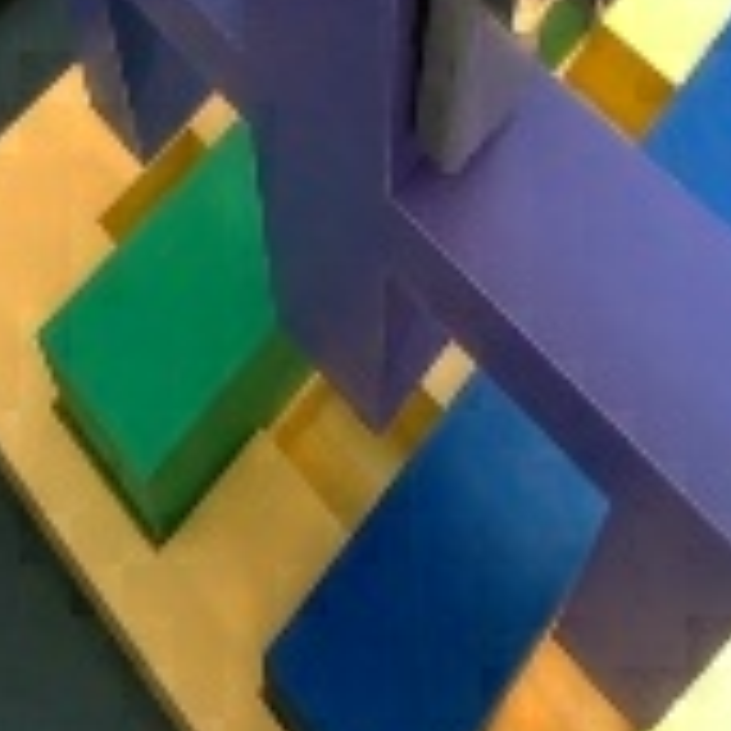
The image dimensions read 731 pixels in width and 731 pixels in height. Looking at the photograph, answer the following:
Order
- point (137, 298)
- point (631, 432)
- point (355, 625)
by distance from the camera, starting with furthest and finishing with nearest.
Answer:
point (137, 298), point (355, 625), point (631, 432)

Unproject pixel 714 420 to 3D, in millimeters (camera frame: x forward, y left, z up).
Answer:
(137, -46, -5)

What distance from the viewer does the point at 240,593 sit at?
9.09 inches

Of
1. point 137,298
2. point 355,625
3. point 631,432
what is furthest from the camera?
point 137,298

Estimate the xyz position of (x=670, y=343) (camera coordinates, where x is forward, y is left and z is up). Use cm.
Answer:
(14.1, -4.2, 0.3)

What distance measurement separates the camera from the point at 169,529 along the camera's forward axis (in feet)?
0.76

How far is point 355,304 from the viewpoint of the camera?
0.18 m

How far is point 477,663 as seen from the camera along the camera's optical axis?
19.9 centimetres

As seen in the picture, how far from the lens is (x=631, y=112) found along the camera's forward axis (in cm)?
30.3

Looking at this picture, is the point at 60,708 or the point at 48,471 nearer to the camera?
the point at 48,471

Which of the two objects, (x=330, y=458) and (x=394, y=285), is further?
(x=330, y=458)

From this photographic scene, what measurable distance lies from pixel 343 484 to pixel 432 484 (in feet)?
0.21

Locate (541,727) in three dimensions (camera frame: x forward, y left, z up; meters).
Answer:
(0.262, -0.044, -0.067)

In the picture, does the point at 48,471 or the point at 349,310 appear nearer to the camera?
the point at 349,310

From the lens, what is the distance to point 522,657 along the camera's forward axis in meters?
0.20

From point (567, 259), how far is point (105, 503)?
5.22 inches

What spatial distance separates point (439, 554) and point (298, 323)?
4.4 centimetres

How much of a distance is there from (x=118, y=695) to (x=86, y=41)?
13.5 centimetres

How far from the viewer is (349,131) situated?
14.5cm

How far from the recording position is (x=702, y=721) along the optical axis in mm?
225

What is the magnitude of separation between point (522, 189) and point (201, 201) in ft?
0.34

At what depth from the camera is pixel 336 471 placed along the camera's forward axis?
27.1 cm

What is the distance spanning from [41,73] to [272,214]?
19.6 cm
